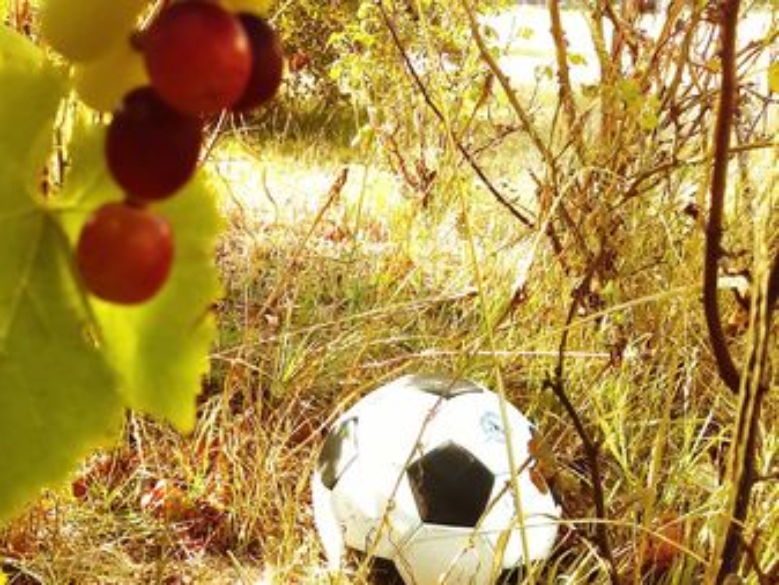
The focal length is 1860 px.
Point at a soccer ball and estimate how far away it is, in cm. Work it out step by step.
Position in the image: (431, 493)
Opposite edges: (338, 419), (523, 563)
Apparent span = √((523 - 338)² + (563 - 419)²) = 234 px
Actual span ≈ 22.1 cm
Distance = focal length × actual span / apparent span = 1860 × 22.1 / 234 = 175.7 cm
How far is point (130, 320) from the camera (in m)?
0.630
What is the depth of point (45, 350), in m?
0.608
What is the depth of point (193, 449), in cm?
212.2
